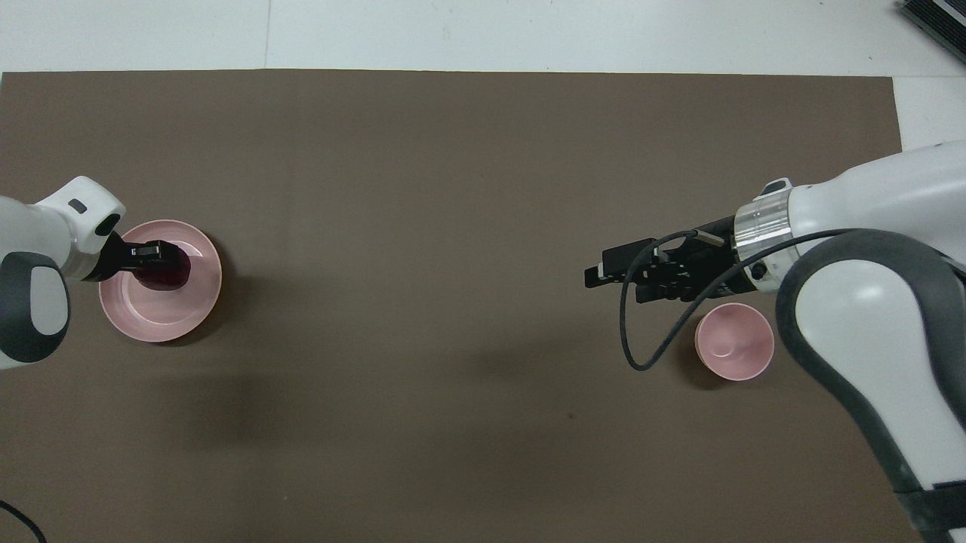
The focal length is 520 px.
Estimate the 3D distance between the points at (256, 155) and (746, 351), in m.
0.89
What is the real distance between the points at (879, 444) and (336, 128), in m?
0.87
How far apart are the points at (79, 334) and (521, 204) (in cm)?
76.6
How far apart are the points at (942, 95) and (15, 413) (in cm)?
167.1
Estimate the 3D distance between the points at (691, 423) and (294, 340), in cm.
67.1
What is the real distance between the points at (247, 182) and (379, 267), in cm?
27.2
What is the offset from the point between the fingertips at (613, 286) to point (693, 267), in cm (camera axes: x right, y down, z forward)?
4.8, -2.2, -11.7
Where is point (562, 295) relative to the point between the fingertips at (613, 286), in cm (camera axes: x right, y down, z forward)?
-2.1, 2.2, 26.3
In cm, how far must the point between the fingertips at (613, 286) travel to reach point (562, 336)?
27.0
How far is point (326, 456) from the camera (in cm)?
83.6
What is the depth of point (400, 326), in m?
0.86
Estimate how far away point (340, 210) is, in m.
0.89
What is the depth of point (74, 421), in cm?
83.0
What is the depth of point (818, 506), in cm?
83.2
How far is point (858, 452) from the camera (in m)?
0.85
